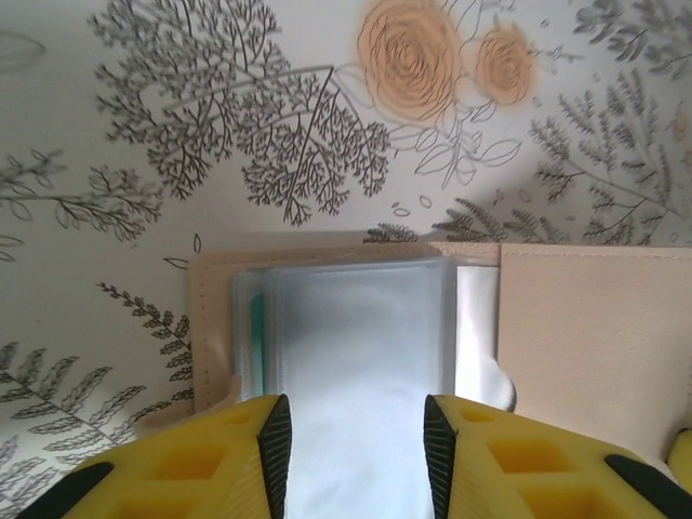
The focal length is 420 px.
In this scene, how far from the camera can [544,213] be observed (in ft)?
0.56

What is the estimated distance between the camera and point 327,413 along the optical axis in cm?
12.6

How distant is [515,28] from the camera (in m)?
0.15

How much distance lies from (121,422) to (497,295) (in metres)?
0.12

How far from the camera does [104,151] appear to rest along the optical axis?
10.1 centimetres

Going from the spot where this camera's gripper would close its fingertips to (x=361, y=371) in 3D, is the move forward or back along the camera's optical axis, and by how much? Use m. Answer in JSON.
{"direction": "forward", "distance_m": 0.037}

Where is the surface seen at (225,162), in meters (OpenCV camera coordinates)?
(-0.034, -0.026, 0.114)

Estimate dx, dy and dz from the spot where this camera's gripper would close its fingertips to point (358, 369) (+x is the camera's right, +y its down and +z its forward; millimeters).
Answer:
(1, -1, 36)

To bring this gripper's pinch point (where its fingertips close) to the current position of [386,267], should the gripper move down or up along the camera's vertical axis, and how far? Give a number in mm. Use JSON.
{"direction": "up", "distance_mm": 32}

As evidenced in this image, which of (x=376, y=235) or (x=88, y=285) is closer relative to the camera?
(x=88, y=285)

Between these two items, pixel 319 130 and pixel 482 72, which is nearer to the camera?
pixel 319 130

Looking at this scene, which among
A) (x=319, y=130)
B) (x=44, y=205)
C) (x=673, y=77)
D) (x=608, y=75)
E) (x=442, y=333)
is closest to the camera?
(x=44, y=205)

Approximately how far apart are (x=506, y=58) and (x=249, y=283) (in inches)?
4.87

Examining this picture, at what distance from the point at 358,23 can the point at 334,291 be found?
8.1 centimetres

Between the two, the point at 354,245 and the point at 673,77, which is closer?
the point at 354,245

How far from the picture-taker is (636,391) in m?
0.13

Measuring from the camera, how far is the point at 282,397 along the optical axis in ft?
0.29

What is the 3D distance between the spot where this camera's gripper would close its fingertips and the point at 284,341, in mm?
34

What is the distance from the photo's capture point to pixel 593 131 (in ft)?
0.59

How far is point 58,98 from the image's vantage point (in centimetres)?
9.6

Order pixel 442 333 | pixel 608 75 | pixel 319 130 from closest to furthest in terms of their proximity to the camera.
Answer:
pixel 319 130
pixel 442 333
pixel 608 75

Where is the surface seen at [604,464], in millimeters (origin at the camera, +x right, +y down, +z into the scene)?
(37, 29, 60)

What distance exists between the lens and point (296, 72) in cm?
12.0

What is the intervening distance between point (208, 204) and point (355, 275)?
0.05m

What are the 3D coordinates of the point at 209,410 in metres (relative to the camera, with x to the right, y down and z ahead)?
(-0.038, 0.040, 0.112)

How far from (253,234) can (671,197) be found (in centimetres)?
21.3

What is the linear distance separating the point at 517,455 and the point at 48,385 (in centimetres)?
10.6
